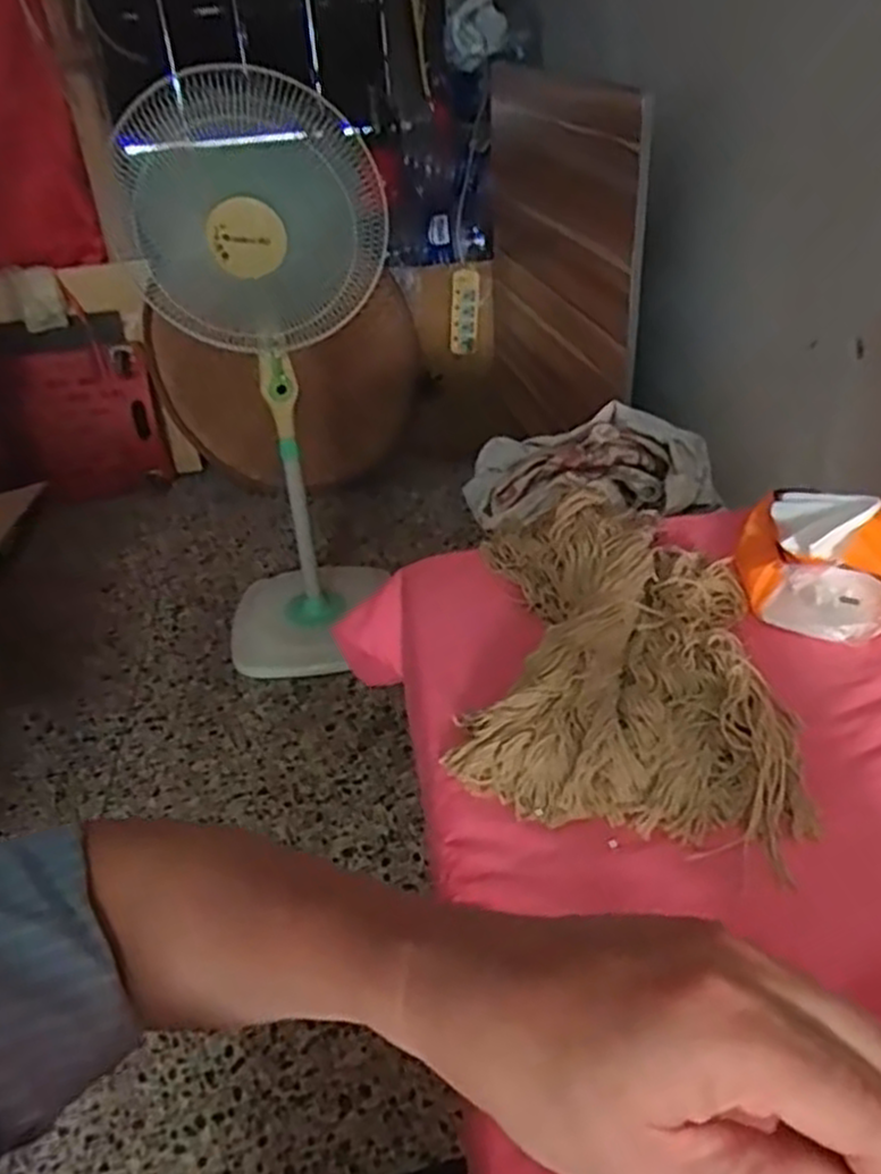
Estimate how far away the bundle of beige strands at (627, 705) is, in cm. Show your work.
Endpoints: (441, 758), (815, 834)
Real size: about 29.7 cm
Size in the image = sqrt((815 - 441)^2 + (834 - 758)^2) = 382 px
Focal length: about 850 px
Distance from the camera = focal length * real size / size in the image = 850 * 29.7 / 382 = 66.1 cm
